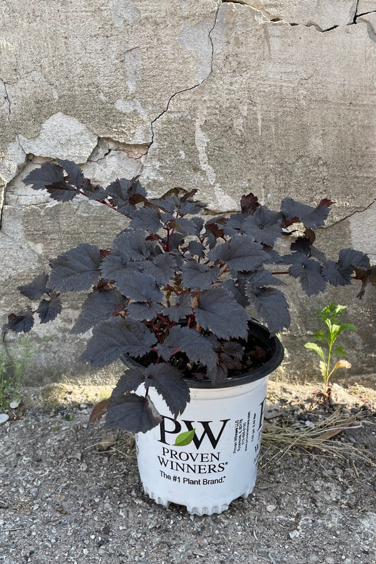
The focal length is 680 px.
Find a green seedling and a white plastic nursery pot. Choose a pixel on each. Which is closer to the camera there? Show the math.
Green seedling: at (330, 341), depth ≈ 87.7 cm
White plastic nursery pot: at (209, 439), depth ≈ 69.6 cm
Depths: 69.6 < 87.7
Closer: white plastic nursery pot
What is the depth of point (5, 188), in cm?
87.6
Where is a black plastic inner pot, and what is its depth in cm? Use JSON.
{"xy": [244, 377], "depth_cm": 67.2}
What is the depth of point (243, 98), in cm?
85.1
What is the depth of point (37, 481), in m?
0.782
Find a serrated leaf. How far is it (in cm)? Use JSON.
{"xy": [117, 341], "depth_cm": 58.5}
